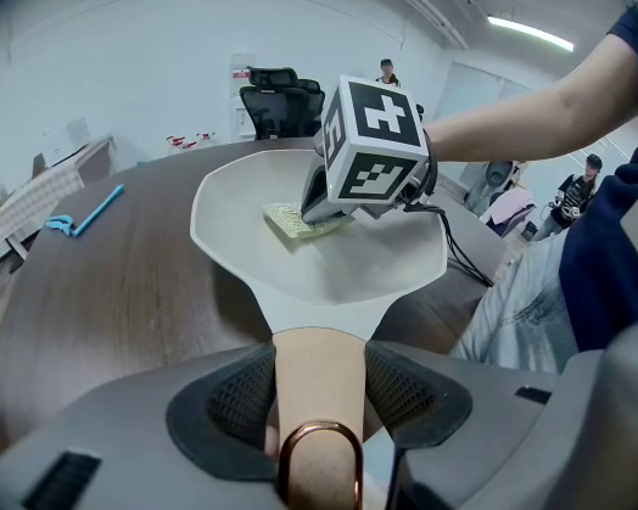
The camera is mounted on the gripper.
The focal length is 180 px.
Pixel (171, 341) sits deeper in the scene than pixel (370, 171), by 4 cm.
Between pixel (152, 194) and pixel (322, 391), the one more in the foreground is pixel (322, 391).
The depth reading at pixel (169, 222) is 28 cm.
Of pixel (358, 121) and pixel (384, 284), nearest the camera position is pixel (358, 121).
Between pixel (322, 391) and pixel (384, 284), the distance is 19 cm.
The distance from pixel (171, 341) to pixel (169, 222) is 22 cm.
